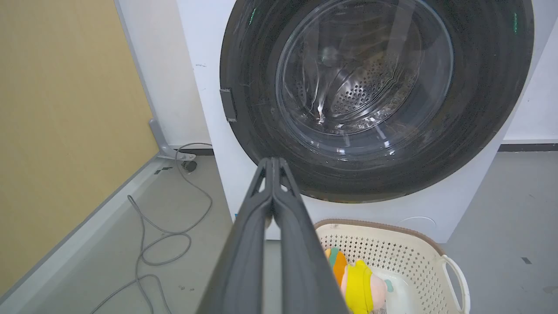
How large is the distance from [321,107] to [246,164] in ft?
0.699

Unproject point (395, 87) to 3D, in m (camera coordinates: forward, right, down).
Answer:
(0.428, 0.239, -0.130)

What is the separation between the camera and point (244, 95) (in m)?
0.393

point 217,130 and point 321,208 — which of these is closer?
point 217,130

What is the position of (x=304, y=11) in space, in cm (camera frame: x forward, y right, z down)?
(34.4, 4.4, -22.8)

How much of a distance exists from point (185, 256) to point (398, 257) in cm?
61.6

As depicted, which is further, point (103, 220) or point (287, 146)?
point (103, 220)

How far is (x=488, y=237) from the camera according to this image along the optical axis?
2.018ft

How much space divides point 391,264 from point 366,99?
0.430m

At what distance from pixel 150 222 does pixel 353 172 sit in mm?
768

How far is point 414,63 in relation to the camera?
0.395 m

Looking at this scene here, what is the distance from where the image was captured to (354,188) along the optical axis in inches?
18.38

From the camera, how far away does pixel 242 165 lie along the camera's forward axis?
19.87 inches

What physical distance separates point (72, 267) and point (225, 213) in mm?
518

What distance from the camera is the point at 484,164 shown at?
44.1cm

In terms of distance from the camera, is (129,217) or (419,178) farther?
(129,217)

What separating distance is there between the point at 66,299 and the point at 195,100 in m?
0.836

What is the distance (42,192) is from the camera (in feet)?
1.970

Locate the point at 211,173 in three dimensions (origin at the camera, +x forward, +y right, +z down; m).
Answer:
(1.036, -0.318, 0.111)

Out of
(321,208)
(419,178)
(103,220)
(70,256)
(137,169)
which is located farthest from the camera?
(137,169)

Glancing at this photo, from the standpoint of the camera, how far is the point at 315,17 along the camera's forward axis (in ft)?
1.145

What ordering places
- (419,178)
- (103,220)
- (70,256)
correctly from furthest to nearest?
(103,220) > (70,256) > (419,178)

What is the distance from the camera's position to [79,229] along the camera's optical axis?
2.363 ft
